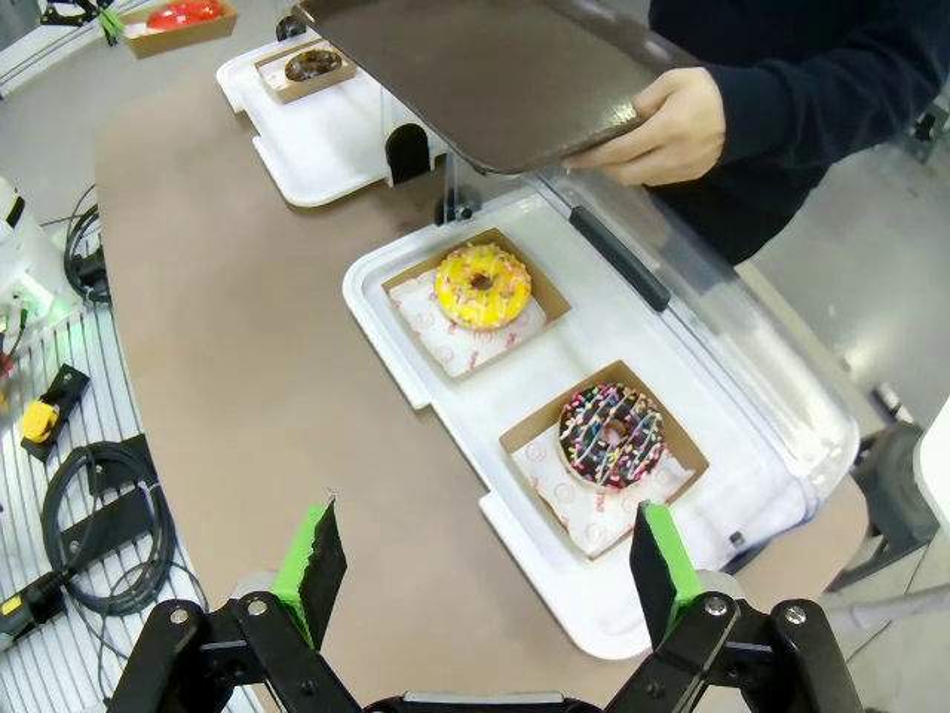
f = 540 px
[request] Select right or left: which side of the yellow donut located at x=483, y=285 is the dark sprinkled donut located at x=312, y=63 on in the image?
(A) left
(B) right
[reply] A
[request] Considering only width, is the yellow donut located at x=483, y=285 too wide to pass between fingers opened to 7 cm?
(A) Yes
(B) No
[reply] A
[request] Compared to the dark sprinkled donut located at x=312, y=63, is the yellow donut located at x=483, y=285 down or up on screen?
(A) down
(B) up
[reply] A
